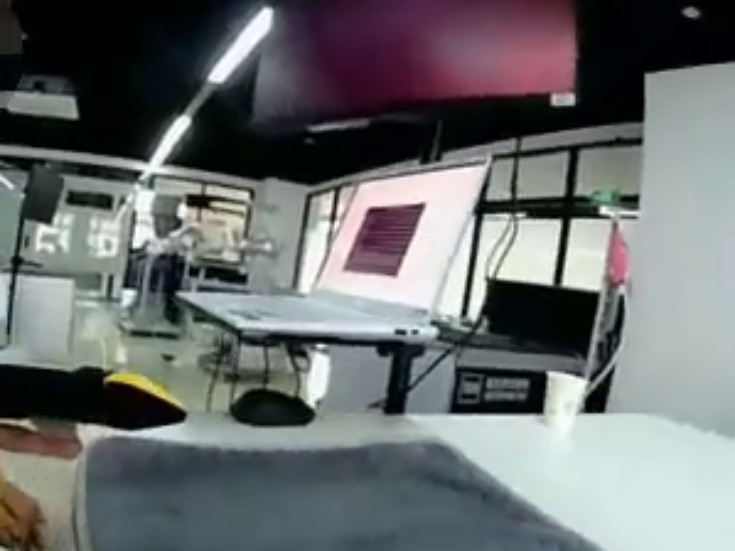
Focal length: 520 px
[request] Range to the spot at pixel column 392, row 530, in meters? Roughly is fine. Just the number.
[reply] 0.33
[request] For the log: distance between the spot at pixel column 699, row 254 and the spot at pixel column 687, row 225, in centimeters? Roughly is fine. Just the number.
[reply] 17
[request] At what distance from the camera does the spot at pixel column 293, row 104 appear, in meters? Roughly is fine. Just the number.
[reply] 0.83
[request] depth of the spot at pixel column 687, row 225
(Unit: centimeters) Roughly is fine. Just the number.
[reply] 232
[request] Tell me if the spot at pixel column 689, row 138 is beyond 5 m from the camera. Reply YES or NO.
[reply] NO
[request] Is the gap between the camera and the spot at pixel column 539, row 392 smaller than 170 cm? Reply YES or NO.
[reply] NO
